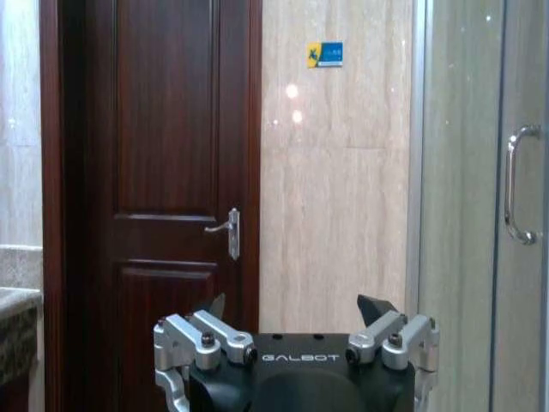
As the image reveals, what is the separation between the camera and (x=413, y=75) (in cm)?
92.2

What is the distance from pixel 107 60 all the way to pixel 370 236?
113.4 cm

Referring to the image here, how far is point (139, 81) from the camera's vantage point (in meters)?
1.108

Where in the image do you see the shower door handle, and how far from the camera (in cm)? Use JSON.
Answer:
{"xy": [510, 184], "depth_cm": 54.1}

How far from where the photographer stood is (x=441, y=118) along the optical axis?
2.677 ft

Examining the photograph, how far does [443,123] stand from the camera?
80.1 centimetres

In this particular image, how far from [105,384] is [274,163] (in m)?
0.983

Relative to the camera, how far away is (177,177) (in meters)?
1.101

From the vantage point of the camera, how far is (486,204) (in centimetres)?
61.0

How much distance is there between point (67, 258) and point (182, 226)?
0.438 meters

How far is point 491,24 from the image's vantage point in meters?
0.626

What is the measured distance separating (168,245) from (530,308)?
1078 mm

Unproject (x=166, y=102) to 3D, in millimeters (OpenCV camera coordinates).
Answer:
(-431, -315, 1100)

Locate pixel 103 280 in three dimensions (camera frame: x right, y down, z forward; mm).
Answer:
(-706, 218, 1137)

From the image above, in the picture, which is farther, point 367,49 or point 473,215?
point 367,49

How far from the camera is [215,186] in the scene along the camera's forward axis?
3.559ft

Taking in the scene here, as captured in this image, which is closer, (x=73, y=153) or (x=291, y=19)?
(x=291, y=19)

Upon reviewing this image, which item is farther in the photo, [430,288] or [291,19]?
[291,19]
